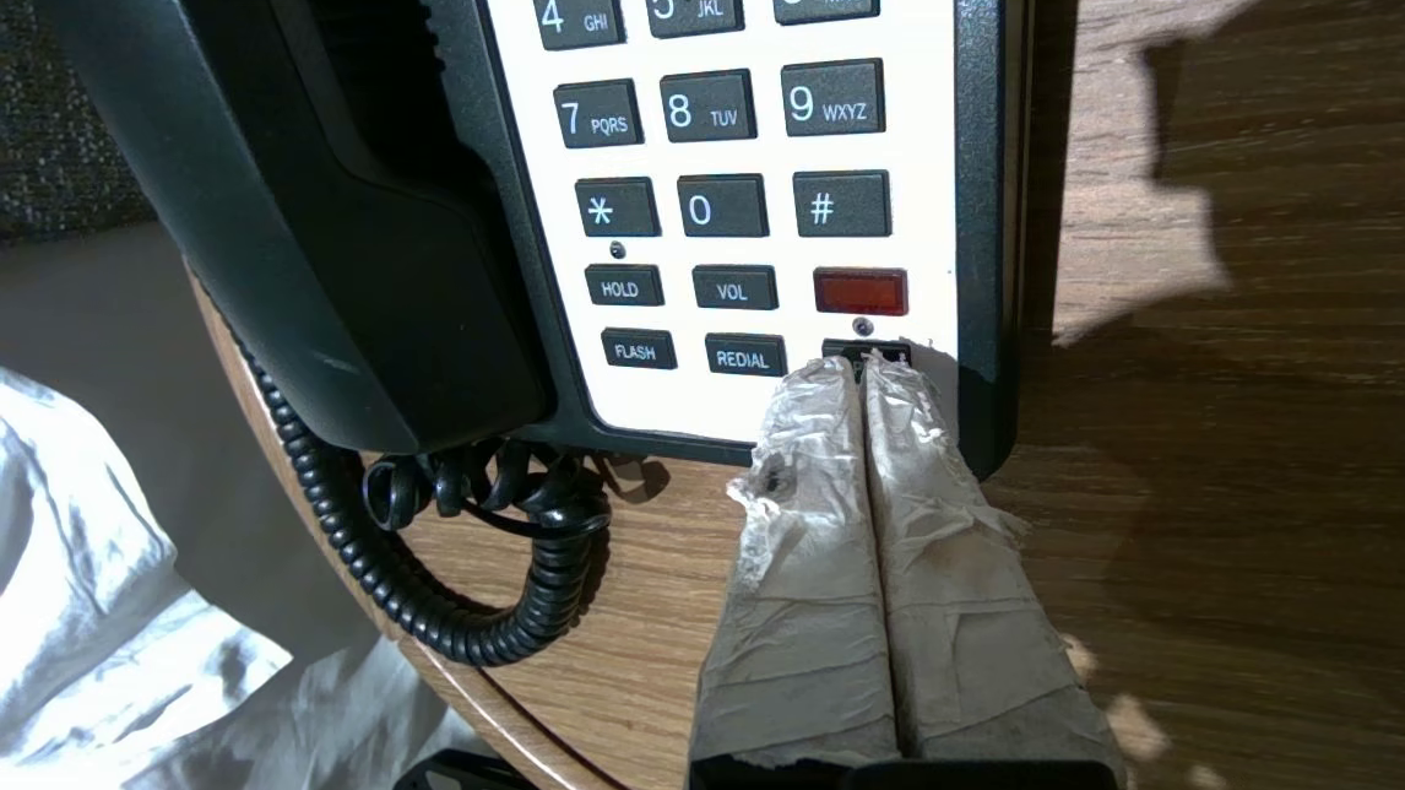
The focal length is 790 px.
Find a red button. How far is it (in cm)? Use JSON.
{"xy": [862, 291], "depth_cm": 11.9}
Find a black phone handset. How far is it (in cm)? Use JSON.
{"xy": [308, 207], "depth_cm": 11.9}
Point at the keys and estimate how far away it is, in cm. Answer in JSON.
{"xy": [723, 207], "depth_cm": 12.0}
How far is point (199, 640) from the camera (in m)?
0.48
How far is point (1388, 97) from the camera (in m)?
0.11
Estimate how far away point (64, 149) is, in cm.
42.0
